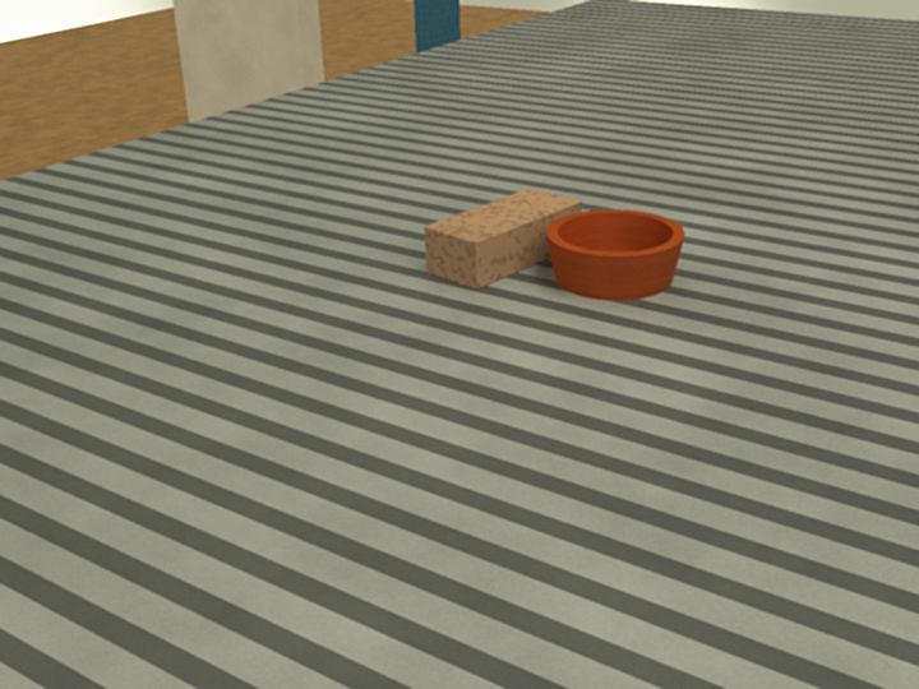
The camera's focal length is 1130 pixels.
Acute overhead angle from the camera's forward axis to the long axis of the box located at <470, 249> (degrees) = 45
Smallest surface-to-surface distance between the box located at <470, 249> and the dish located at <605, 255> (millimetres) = 5
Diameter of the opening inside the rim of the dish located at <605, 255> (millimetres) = 44
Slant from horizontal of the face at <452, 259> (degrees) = 90
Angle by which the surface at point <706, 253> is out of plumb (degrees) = 90
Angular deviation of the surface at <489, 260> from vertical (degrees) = 0
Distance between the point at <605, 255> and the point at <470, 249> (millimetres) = 52
